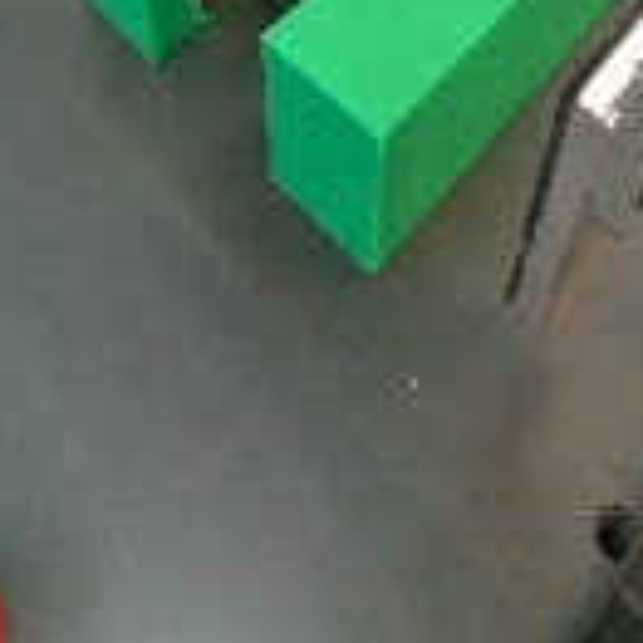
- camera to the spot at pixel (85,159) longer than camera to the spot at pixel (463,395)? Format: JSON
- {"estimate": true}
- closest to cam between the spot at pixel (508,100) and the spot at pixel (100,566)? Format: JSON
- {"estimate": "spot at pixel (100,566)"}
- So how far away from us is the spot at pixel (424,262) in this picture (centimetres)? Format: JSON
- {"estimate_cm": 15.7}
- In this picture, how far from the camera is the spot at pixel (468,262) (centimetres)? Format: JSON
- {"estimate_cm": 15.7}
